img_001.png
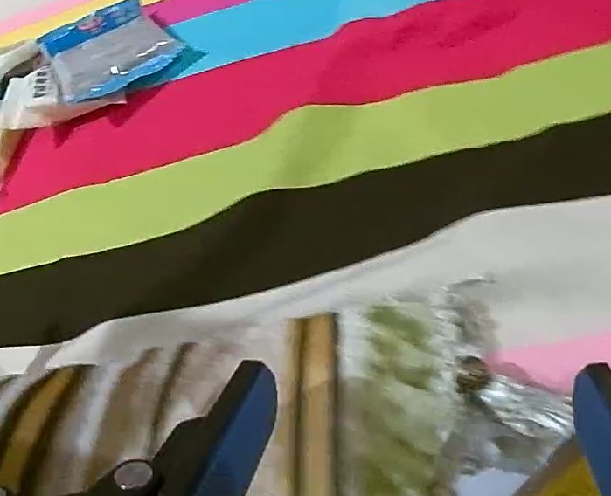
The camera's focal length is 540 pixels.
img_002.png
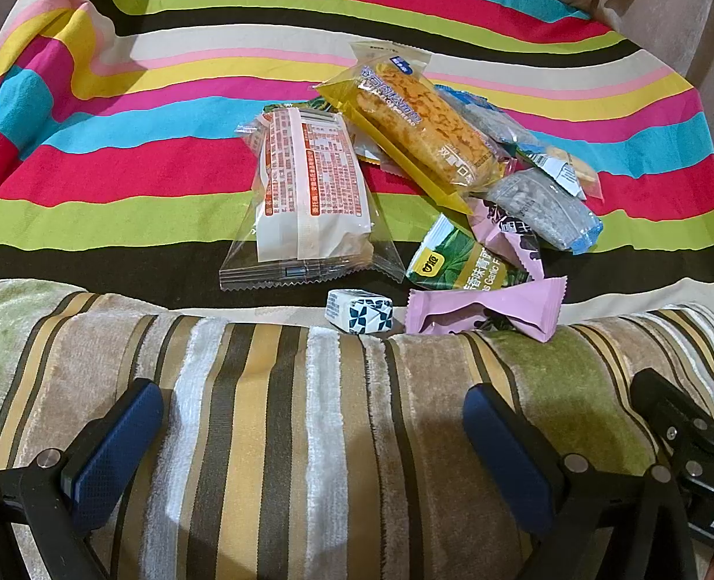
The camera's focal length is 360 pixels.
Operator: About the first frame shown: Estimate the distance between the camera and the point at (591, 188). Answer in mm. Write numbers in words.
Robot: one hundred ninety-eight millimetres
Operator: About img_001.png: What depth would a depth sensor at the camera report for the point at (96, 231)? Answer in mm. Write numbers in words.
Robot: two hundred fifty-four millimetres
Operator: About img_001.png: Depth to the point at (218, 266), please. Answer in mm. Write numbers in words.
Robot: two hundred twenty-four millimetres
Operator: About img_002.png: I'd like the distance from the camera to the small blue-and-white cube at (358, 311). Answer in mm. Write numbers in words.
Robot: one hundred forty millimetres
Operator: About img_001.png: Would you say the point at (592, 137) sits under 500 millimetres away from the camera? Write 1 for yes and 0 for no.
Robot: 1
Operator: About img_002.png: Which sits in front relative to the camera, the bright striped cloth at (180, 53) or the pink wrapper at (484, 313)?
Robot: the pink wrapper
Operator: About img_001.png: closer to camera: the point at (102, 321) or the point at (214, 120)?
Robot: the point at (102, 321)
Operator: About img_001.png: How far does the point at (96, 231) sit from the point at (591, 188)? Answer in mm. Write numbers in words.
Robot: two hundred twenty-eight millimetres
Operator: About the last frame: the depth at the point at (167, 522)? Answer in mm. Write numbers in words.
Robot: sixty-eight millimetres
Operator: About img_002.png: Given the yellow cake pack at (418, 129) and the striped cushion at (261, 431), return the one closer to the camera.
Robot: the striped cushion
